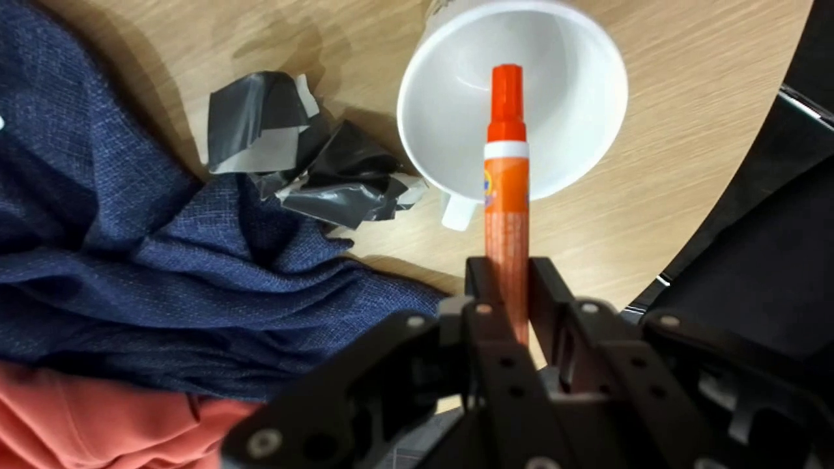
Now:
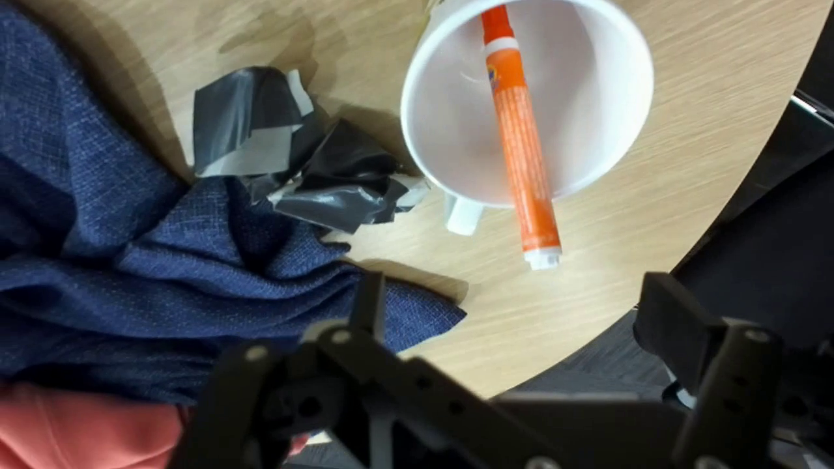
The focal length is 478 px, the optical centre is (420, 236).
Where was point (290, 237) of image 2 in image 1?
[297, 233]
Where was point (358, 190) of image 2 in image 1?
[360, 188]
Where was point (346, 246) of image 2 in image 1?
[350, 242]
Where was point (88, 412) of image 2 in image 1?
[105, 397]
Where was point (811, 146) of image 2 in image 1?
[816, 151]
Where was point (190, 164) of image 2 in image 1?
[204, 162]
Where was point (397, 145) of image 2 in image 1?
[396, 146]
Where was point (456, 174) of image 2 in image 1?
[449, 172]
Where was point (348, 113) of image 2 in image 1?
[351, 115]
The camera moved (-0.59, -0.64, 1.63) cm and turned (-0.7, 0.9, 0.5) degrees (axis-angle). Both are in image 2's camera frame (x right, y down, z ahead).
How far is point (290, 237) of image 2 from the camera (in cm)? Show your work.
Same point in image 1: (297, 233)
Lens distortion: small
With the camera's turn undone = (297, 233) rotated by (0.7, -0.9, -0.5) degrees = (289, 228)
Parallax in y = 228 - 237 = -9 px, too small to triangulate
Estimated depth: about 32.8 cm
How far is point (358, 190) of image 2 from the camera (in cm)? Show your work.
Same point in image 1: (360, 188)
Lens distortion: small
With the camera's turn undone = (360, 188) rotated by (0.7, -0.9, -0.5) degrees = (352, 183)
Parallax in y = 183 - 190 = -7 px, too small to triangulate
Estimated depth: about 27.6 cm
